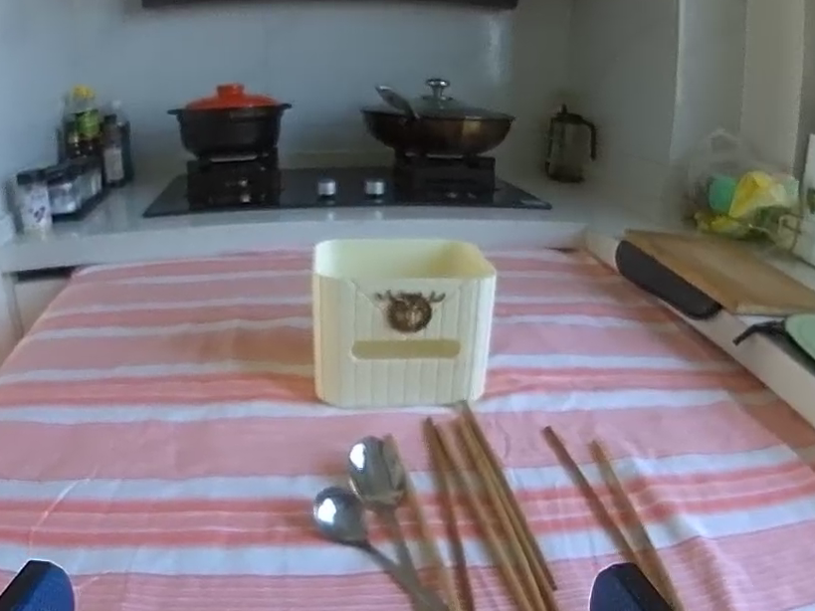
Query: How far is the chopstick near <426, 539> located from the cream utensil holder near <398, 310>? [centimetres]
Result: 20.4
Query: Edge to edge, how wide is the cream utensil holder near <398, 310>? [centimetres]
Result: 15.7
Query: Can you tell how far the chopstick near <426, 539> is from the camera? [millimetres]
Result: 406
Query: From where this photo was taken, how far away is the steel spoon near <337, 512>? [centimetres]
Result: 40.9
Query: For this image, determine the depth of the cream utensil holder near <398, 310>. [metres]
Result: 0.519
